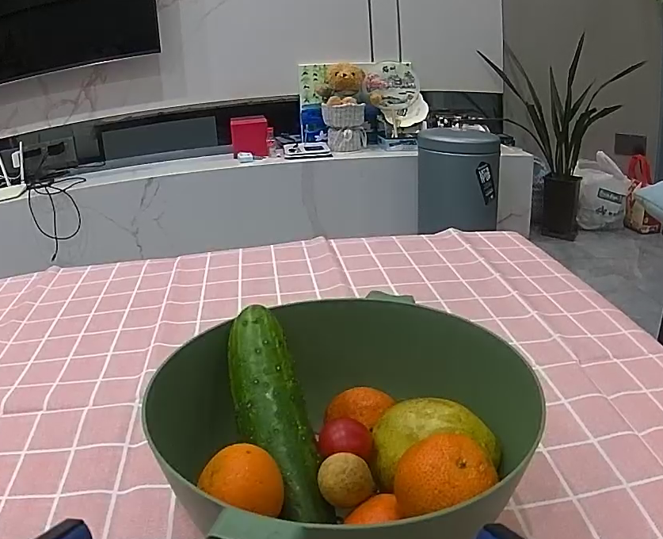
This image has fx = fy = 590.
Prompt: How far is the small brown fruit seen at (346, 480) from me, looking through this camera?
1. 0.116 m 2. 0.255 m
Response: 2. 0.255 m

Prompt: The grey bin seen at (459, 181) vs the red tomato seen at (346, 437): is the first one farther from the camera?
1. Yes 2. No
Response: 1. Yes

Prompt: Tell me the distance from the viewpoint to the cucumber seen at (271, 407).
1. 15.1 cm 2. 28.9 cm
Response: 2. 28.9 cm

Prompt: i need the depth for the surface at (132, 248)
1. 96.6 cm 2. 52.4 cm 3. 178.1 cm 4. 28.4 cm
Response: 3. 178.1 cm

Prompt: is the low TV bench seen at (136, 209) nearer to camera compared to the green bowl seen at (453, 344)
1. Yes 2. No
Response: 2. No

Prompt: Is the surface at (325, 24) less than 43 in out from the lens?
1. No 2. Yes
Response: 1. No

